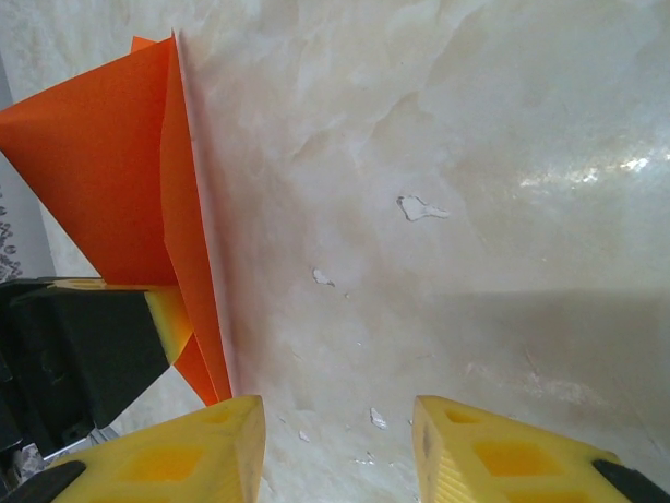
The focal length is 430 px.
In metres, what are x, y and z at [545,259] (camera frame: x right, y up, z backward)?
(0.048, -0.002, -0.097)

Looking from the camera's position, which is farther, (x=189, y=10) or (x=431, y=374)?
(x=189, y=10)

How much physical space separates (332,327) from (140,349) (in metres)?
0.082

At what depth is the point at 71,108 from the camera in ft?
0.568

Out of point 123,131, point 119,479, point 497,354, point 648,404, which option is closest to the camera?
point 119,479

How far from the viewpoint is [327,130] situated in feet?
0.462

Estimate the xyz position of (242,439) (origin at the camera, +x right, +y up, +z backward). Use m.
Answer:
(-0.016, -0.033, -0.075)

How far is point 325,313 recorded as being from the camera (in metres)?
0.162

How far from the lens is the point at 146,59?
0.186 m

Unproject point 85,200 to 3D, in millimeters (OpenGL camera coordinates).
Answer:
(-105, 22, -181)

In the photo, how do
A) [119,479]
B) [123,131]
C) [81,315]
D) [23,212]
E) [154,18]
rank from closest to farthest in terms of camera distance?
[119,479]
[81,315]
[123,131]
[154,18]
[23,212]

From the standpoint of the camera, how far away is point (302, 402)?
18.6 cm

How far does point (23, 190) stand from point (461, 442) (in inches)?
30.34

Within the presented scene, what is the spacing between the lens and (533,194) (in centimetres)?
9.6

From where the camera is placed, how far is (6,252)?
2.083 ft

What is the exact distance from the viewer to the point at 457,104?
0.105 meters

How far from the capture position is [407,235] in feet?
0.410

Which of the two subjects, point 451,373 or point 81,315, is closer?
point 451,373

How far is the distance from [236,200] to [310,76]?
7.2cm

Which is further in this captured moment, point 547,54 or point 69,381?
point 69,381

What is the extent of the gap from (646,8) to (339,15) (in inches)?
3.13

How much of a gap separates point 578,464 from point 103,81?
0.664 feet

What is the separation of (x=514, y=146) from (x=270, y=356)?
0.473 feet
